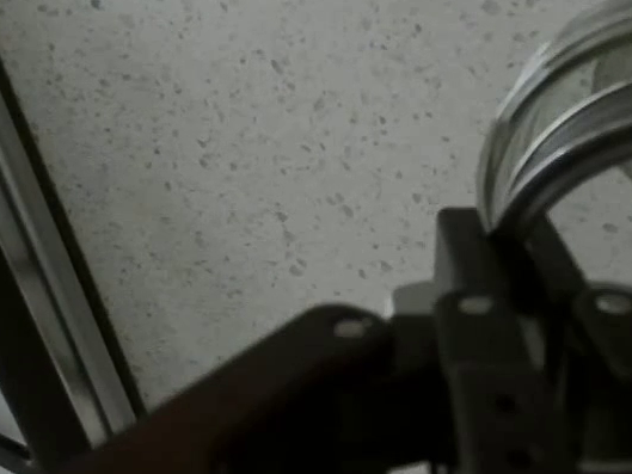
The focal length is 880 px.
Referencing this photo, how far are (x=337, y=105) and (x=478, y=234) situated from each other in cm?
11.0

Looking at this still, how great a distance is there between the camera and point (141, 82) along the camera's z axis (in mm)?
284

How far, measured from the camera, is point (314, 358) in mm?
113

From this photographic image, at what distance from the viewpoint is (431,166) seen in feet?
0.83

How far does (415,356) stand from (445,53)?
0.419 ft

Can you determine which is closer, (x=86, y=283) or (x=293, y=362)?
(x=293, y=362)

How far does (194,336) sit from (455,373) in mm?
244

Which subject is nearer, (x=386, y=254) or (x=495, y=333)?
(x=495, y=333)

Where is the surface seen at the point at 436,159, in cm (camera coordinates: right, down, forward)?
(3.5, -2.2, 25.0)

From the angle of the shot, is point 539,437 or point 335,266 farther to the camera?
point 335,266

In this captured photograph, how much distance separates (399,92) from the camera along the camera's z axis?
0.24 meters

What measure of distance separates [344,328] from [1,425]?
0.973ft

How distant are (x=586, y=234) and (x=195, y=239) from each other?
136mm

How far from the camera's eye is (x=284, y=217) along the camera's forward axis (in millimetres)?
287

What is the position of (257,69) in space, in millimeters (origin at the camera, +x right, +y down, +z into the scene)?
(-18, -50, 261)

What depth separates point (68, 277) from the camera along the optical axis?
341 mm

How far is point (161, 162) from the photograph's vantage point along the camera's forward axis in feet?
0.98

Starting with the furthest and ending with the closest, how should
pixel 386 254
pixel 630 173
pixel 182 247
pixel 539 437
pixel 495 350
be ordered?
pixel 182 247, pixel 386 254, pixel 630 173, pixel 495 350, pixel 539 437

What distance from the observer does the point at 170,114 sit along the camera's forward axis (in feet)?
0.94

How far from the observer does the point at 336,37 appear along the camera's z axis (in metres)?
0.24

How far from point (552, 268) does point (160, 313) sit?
8.79 inches

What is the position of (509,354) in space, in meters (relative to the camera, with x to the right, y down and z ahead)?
(0.025, 0.015, 0.112)

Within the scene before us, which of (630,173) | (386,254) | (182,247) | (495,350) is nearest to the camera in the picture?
(495,350)
